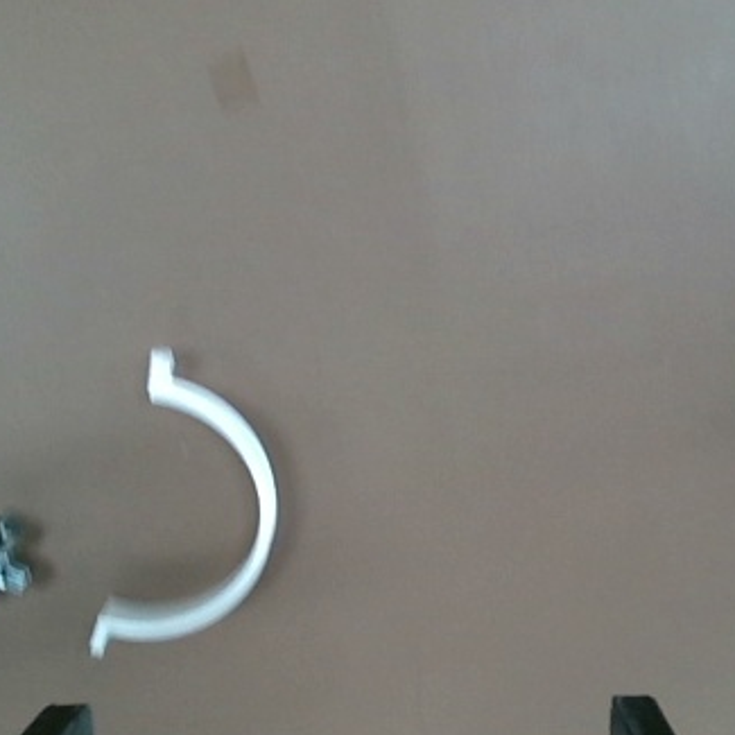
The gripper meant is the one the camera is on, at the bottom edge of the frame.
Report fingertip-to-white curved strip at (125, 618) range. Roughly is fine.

0.43 m

